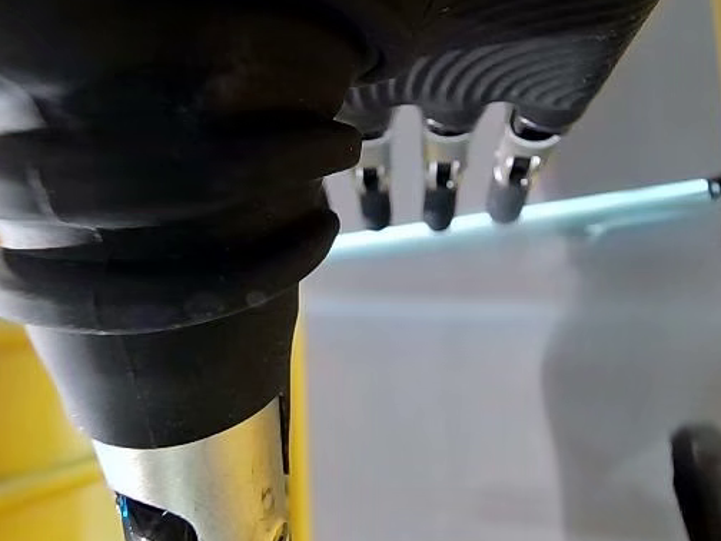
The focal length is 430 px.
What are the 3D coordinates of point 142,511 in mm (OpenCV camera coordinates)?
(-40, 45, 81)

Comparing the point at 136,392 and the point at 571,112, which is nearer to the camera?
the point at 136,392

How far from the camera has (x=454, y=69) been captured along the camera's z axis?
8.4 cm

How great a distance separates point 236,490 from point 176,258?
47mm

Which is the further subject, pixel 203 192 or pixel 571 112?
pixel 571 112

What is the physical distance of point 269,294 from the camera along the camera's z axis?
65mm

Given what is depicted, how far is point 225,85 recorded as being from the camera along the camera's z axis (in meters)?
0.051

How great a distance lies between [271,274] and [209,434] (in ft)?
0.104

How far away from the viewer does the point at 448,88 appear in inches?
3.65

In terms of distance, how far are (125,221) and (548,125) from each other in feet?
0.361

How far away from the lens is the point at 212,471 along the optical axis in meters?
0.077

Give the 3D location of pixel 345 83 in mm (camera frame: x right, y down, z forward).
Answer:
(-2, -28, 66)

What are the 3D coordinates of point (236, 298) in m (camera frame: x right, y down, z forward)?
(-0.017, 0.004, 0.061)

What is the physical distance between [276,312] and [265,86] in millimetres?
34

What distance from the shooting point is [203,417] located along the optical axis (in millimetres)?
72

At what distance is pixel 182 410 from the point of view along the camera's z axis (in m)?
0.071

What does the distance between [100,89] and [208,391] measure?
45 millimetres

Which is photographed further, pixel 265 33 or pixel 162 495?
pixel 162 495

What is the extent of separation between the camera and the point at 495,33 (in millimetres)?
75

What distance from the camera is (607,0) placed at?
70mm

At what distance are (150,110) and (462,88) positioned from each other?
6.6 cm
